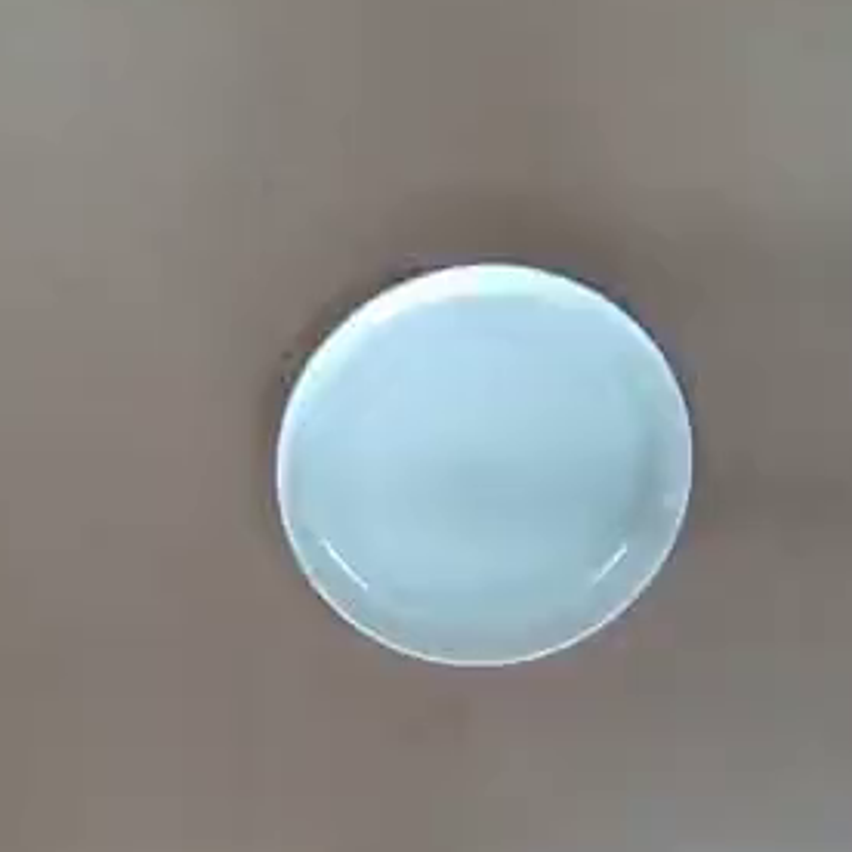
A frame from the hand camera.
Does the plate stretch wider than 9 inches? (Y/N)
N.
